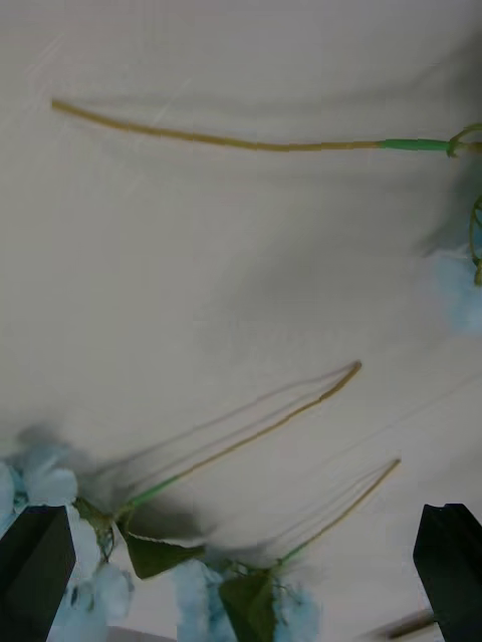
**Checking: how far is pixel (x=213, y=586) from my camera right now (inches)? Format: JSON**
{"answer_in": 15.6}

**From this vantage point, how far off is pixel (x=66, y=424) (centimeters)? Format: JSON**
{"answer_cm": 27.6}

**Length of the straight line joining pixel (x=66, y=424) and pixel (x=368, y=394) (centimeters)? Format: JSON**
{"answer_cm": 22.0}

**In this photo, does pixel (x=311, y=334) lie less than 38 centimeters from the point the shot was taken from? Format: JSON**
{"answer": true}

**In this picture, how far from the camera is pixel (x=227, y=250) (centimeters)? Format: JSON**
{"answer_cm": 21.4}

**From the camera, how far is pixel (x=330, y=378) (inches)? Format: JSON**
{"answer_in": 11.1}

